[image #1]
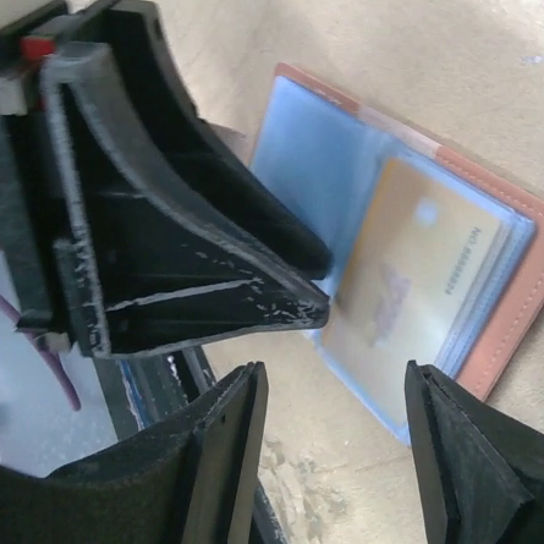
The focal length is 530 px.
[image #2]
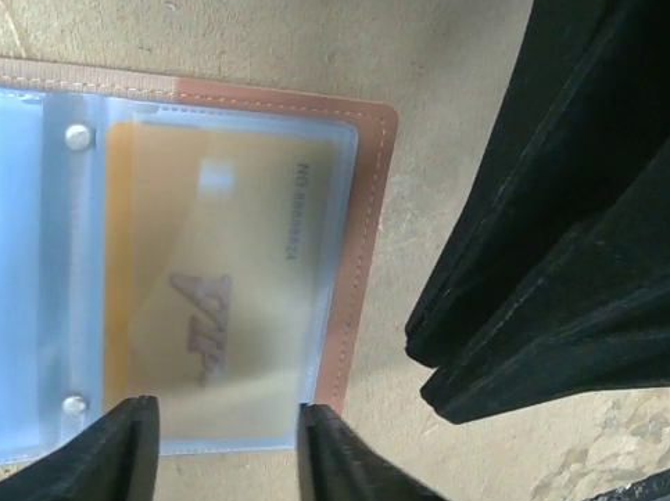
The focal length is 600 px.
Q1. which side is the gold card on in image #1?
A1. right

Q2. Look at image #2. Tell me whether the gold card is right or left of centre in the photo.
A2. left

